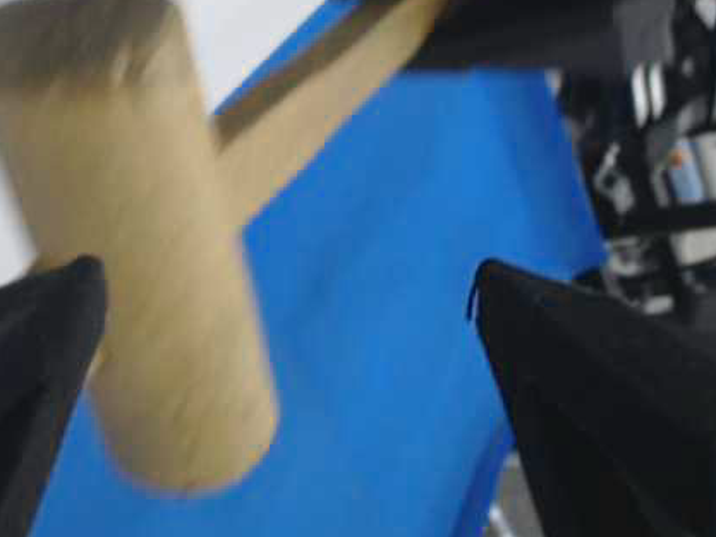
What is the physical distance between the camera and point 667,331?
0.128m

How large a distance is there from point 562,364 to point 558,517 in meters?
0.020

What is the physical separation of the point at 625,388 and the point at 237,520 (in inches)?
14.15

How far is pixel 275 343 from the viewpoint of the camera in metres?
0.487

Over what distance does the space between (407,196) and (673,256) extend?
43.5cm

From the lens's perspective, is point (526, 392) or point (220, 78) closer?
point (526, 392)

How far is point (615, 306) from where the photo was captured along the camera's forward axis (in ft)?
0.458

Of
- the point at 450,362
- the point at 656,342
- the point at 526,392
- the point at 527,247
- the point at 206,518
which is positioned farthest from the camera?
the point at 527,247

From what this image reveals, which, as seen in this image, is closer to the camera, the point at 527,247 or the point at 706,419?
the point at 706,419

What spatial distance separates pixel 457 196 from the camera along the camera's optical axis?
0.660m

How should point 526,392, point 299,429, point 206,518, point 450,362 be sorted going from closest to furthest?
point 526,392
point 206,518
point 299,429
point 450,362

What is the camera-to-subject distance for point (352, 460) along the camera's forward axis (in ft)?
1.747

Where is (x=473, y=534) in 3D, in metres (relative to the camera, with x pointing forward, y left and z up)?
(0.601, -0.061, -0.142)

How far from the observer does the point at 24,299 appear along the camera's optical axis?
0.140m

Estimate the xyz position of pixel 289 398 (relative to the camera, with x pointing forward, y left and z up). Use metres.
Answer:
(0.492, 0.030, -0.058)

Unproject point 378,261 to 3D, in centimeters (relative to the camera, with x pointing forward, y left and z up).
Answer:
(57.3, -1.1, 0.3)

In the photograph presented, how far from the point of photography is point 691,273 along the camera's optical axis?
3.400 ft

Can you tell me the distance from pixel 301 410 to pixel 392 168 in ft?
0.516

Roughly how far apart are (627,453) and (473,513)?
51.6 cm

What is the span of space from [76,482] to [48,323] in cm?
25.0

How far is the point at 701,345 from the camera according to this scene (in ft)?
0.405

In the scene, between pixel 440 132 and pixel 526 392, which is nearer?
pixel 526 392

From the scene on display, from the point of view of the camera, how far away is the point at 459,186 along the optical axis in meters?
0.664
